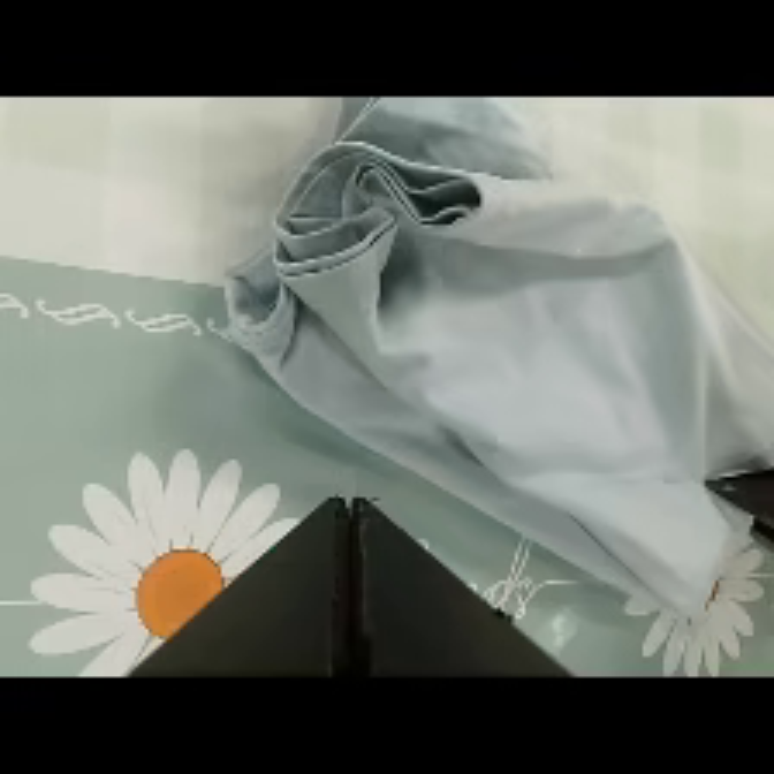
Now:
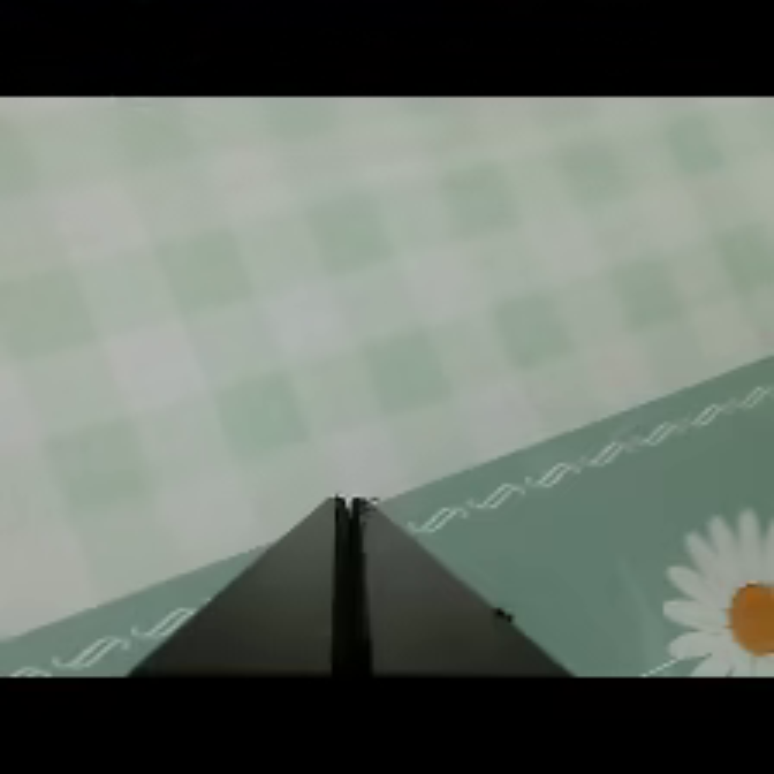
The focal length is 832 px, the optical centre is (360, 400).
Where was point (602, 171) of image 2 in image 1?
[710, 150]
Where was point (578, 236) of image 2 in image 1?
[677, 189]
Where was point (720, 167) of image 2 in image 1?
out of view
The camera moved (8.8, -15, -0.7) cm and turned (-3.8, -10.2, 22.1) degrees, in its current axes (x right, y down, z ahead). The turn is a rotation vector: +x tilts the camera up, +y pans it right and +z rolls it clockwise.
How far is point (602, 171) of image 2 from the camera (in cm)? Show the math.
Same point in image 1: (710, 150)
Lens distortion: small
Corrected for the turn = (710, 150) rotated by (3.8, 10.2, -22.1) degrees = (759, -93)
Shift in y = -93 − 171 = -264 px
Pixels from centre = -93 − 400 = -493 px
Depth = (focal length × move down − pixels from centre × move ahead) / shift = (832 × (-15) − (-493) × (-0.7)) / (-264) = (-12480 − 345.1) / (-264) = -12825.1 / (-264) = 48.6 cm
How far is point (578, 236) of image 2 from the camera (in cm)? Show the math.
Same point in image 1: (677, 189)
Lens distortion: small
Corrected for the turn = (677, 189) rotated by (3.8, 10.2, -22.1) degrees = (738, -35)
Shift in y = -35 − 236 = -271 px
Pixels from centre = -35 − 400 = -435 px
Depth = (focal length × move down − pixels from centre × move ahead) / shift = (832 × (-15) − (-435) × (-0.7)) / (-271) = (-12480 − 304.5) / (-271) = -12784.5 / (-271) = 47.2 cm
